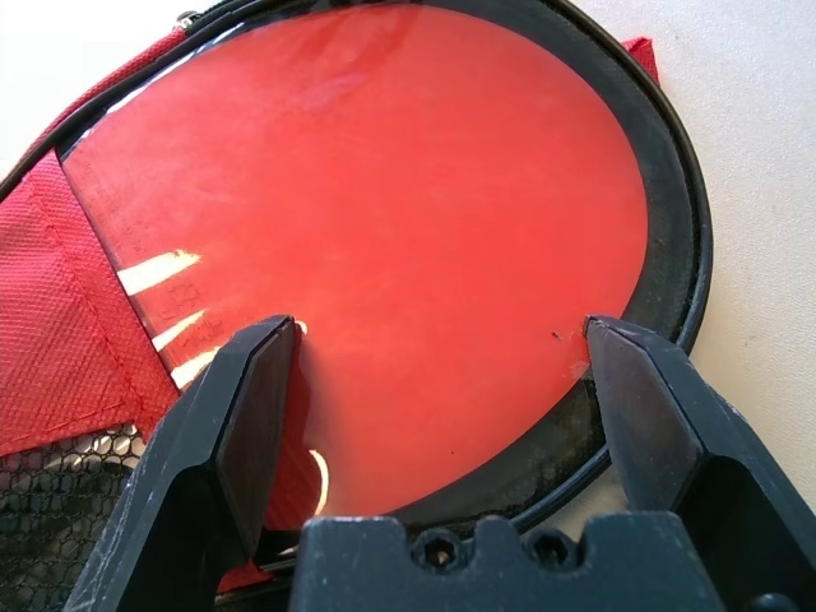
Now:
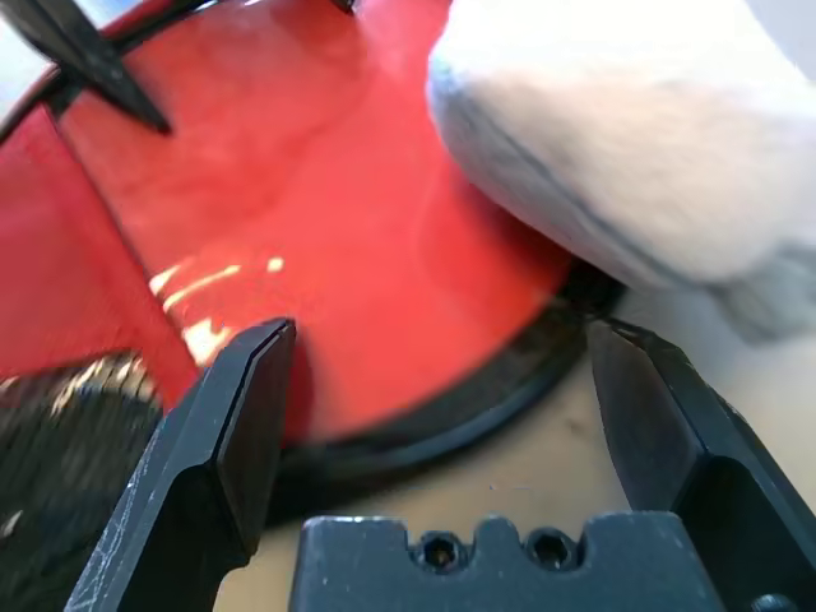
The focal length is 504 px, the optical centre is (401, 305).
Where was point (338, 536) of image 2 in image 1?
on the gripper
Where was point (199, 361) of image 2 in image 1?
hidden
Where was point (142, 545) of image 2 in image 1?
on the gripper
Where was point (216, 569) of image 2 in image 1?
on the gripper
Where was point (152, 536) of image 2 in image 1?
on the gripper
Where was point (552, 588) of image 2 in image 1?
on the gripper
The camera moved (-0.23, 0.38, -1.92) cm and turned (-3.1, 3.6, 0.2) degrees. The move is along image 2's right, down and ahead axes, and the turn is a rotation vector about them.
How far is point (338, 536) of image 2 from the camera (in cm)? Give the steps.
Same point in image 1: it moves with the camera, so can't triangulate
Depth ≈ 6.1 cm
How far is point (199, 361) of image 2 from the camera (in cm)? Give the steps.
Same point in image 1: hidden, so can't triangulate
Depth ≈ 12.5 cm
